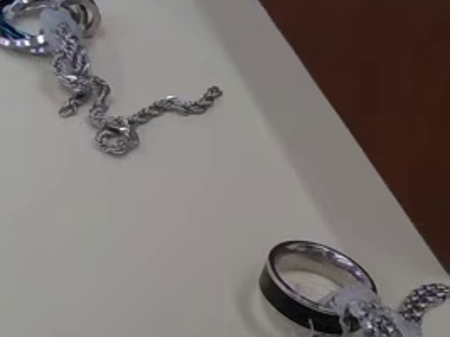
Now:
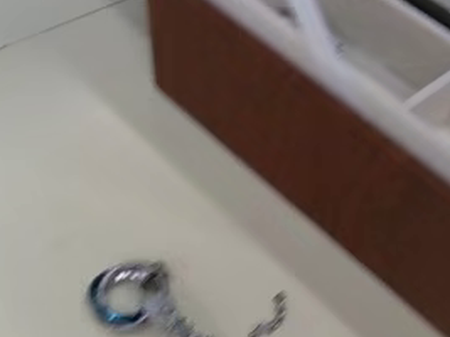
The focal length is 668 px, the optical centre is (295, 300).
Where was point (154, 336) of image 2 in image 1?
[44, 66]
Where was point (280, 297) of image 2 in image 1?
[214, 90]
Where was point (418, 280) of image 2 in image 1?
[383, 100]
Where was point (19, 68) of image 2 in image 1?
out of view
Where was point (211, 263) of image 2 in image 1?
[156, 38]
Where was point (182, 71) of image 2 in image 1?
out of view
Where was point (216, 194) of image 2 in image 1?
out of view
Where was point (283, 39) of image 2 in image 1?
out of view
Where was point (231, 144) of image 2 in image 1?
out of view
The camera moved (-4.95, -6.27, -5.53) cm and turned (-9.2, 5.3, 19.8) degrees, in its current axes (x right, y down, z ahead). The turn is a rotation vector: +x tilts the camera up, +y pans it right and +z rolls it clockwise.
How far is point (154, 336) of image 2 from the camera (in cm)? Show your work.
Match in image 1: (44, 66)
Lens distortion: small
Without the rotation = (44, 66) rotated by (9.2, -5.3, -19.8) degrees = (-140, 50)
Parallax in x = -140 - 154 = -294 px
Pixels from centre = -140 - 295 = -435 px
Depth = (focal length * move right - pixels from centre * move ahead) / parallax = (668 * (-4.95) - (-435) * (-5.53)) / (-294) = (-3306.6 - 2405.55) / (-294) = -5712.15 / (-294) = 19.4 cm
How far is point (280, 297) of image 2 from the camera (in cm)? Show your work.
Match in image 1: (214, 90)
Lens distortion: small
Without the rotation = (214, 90) rotated by (9.2, -5.3, -19.8) degrees = (52, 17)
Parallax in y = 17 - 297 = -280 px
Pixels from centre = 17 - 300 = -283 px
Depth = (focal length * move down - pixels from centre * move ahead) / parallax = (668 * (-6.27) - (-283) * (-5.53)) / (-280) = (-4188.36 - 1564.99) / (-280) = -5753.35 / (-280) = 20.5 cm
